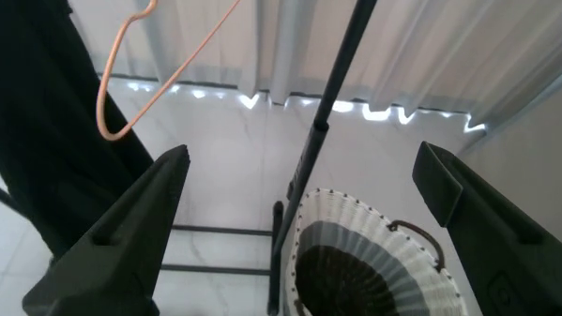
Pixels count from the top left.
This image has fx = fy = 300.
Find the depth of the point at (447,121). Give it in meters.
It's about 1.57 m away.
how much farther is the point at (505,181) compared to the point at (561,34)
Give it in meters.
Around 0.17 m deeper.
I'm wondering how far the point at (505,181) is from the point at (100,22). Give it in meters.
approx 1.69 m
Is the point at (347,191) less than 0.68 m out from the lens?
nope
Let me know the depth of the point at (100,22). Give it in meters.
The depth is 1.14 m.
